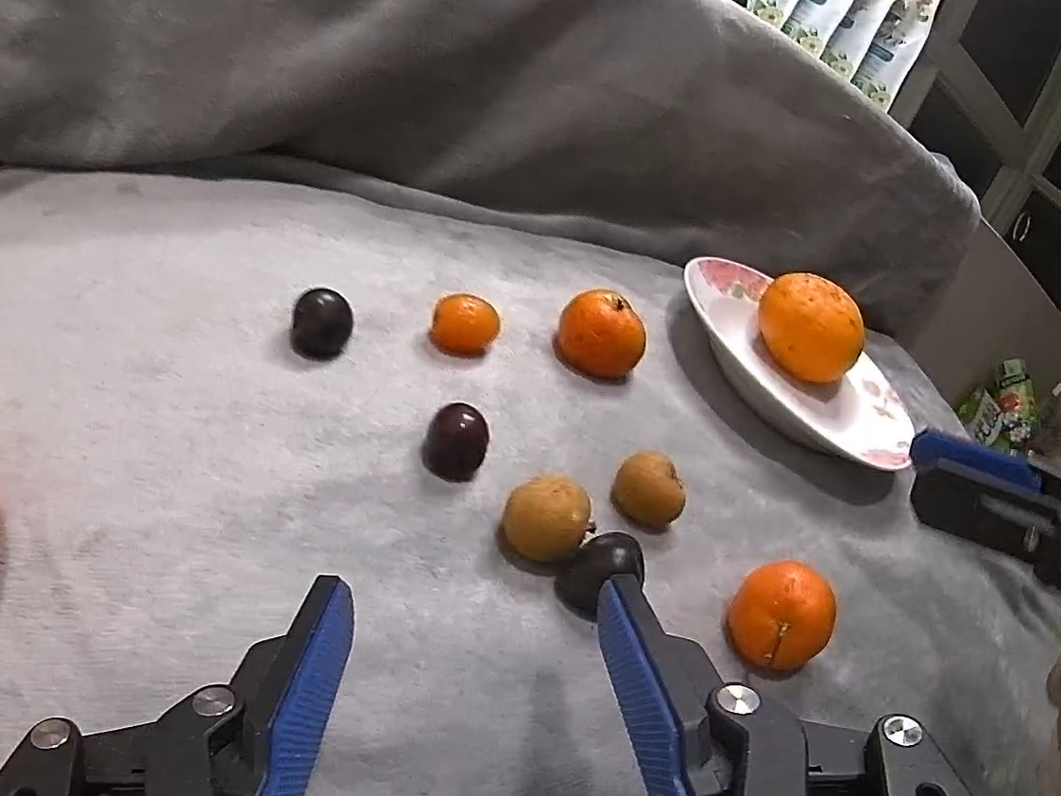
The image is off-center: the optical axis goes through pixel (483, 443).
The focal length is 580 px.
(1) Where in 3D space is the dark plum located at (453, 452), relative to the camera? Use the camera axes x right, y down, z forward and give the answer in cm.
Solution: (-0.7, 0.5, 18.7)
